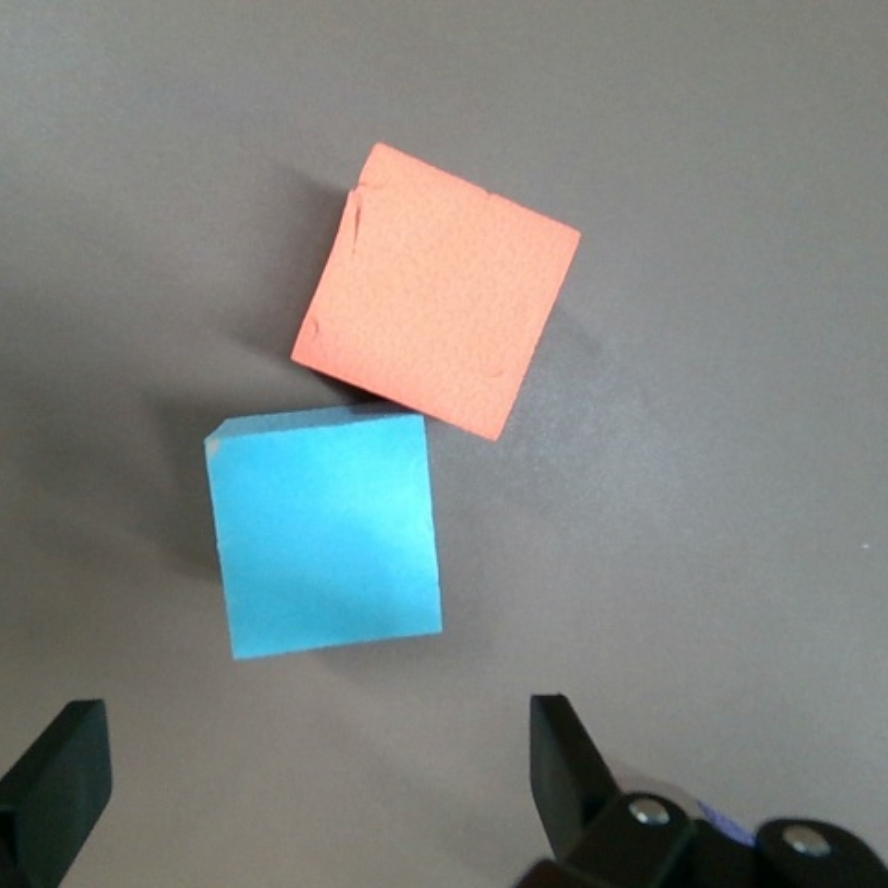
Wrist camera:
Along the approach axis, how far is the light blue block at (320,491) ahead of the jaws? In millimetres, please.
about 33 mm
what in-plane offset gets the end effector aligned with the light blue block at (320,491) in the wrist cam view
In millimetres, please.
left 2 mm, up 44 mm
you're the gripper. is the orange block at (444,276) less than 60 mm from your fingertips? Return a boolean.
false
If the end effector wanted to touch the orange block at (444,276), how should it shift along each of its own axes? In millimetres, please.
right 31 mm, up 101 mm, forward 33 mm
